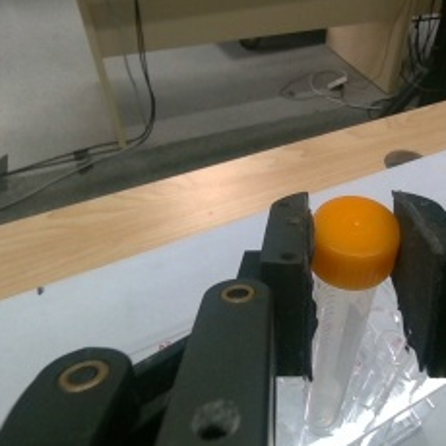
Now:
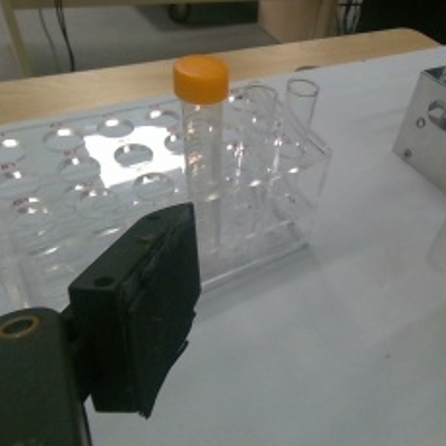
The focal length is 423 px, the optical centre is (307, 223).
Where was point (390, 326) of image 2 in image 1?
out of view
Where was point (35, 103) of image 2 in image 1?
[132, 222]
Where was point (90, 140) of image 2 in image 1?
hidden
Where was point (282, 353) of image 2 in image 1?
out of view
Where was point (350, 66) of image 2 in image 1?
out of view
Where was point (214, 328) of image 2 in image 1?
out of view
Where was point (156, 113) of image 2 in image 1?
hidden
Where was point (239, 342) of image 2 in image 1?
out of view
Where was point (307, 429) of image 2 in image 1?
out of view
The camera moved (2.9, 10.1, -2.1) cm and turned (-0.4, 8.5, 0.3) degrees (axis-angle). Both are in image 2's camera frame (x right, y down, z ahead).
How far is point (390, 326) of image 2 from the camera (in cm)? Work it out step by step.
Match in image 1: out of view, so can't triangulate
Depth by eye ≈ 23.7 cm
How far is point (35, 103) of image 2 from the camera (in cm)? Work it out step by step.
Match in image 1: (132, 222)
Lens distortion: small
Corrected for the turn = (132, 222) rotated by (0.4, -8.5, -0.3) degrees = (53, 220)
Shift in y = 220 − 103 = 117 px
Pixels from centre = 220 − 223 = -3 px
Depth = (focal length × move down − pixels from centre × move ahead) / shift = (423 × 10.1 − (-3) × (-2.1)) / 117 = (4272.3 − 6.3) / 117 = 4266 / 117 = 36.5 cm
